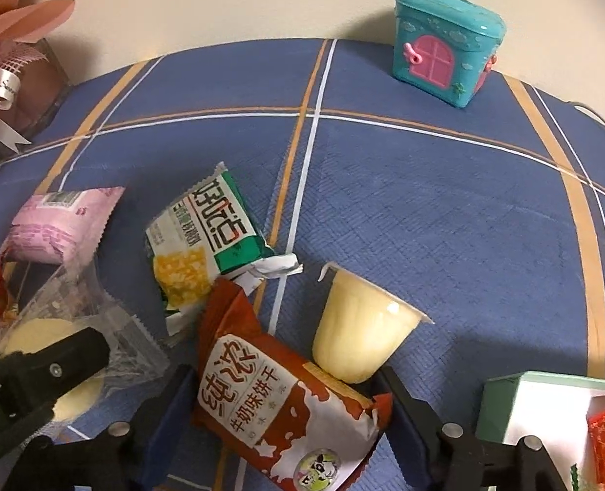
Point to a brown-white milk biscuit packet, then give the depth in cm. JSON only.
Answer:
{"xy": [282, 414], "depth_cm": 8.5}

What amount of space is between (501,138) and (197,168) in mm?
220

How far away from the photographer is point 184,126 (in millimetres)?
200

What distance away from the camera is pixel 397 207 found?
15.4 centimetres

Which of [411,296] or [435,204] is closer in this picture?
[411,296]

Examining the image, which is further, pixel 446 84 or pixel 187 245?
pixel 446 84

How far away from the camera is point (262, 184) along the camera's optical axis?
0.166 m

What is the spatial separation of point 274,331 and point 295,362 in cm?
3.4

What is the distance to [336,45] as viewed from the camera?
255mm

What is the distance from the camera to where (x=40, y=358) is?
65 mm

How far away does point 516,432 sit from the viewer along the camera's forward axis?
9.5cm

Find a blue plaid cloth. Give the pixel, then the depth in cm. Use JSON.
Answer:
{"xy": [448, 199], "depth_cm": 15.6}

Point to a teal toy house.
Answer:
(448,43)

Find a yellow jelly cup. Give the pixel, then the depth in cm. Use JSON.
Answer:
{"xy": [365, 331], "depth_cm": 10.0}

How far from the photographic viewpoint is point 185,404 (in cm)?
8.7

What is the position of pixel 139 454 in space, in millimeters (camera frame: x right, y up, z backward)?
(-42, -53, -55)

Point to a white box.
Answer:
(536, 404)

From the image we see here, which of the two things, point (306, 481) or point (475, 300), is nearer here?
point (306, 481)

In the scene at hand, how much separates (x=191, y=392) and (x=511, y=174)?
0.223 meters

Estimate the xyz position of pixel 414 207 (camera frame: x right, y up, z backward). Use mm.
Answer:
(60, 22, -154)

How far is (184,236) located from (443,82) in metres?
0.217

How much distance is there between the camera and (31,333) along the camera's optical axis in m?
0.090
